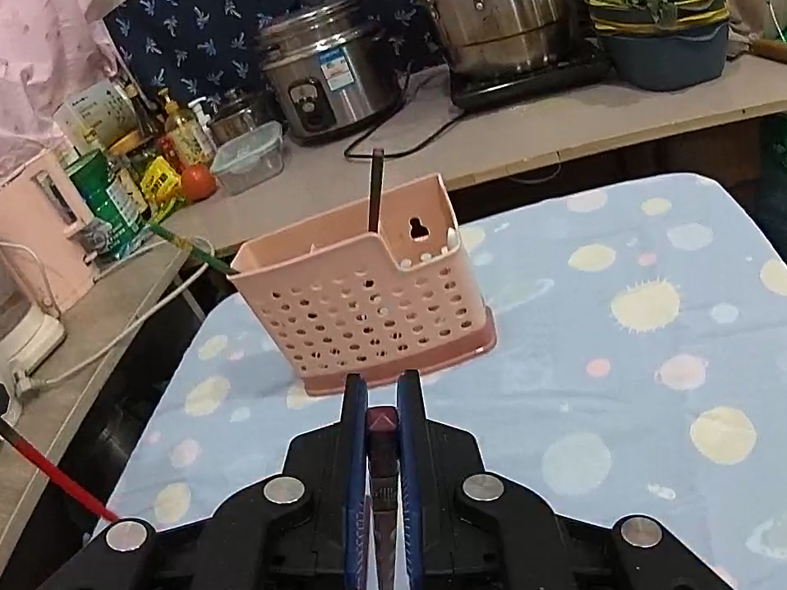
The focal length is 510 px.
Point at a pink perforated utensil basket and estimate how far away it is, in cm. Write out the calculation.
Location: (346, 300)
Edges: (267, 332), (469, 259)
Span in the image = √((469 − 267)² + (332 − 259)²) = 215 px
Actual span ≈ 18.2 cm
Depth = focal length × actual span ÷ span in the image = 510 × 18.2 ÷ 215 = 43.2 cm
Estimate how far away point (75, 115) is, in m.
1.034
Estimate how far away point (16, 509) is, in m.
0.366
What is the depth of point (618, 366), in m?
0.352
